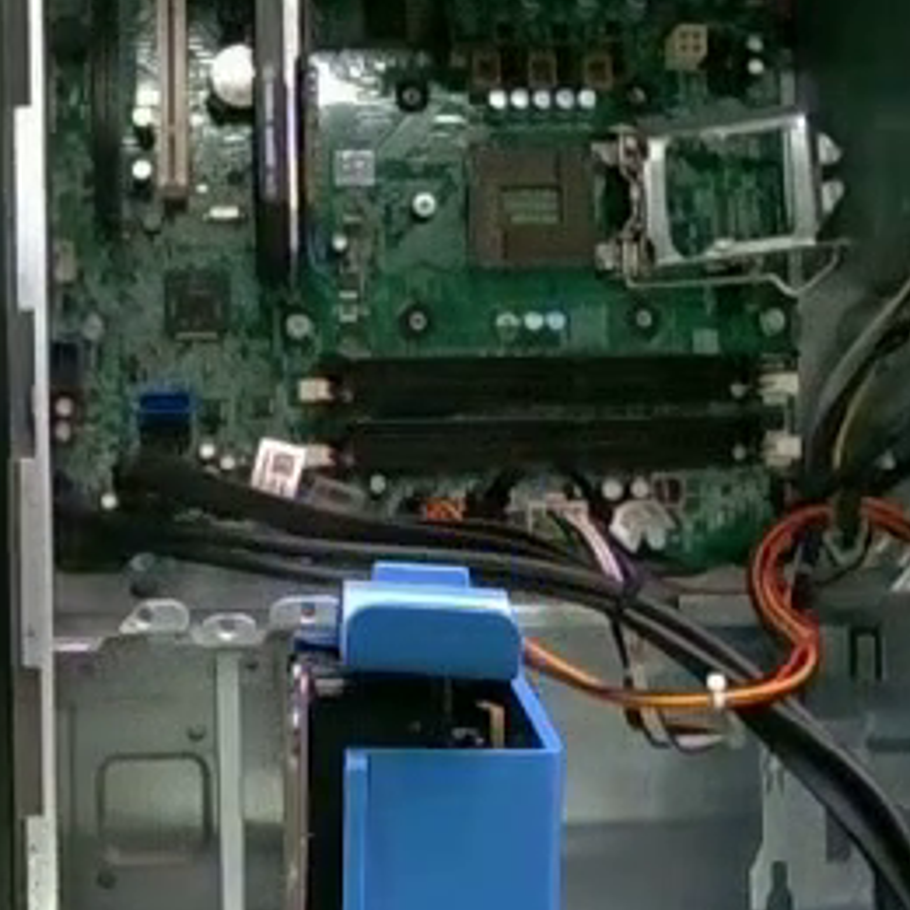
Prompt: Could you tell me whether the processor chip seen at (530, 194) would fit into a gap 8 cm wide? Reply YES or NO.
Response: YES

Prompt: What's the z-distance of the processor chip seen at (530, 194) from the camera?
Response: 45 cm

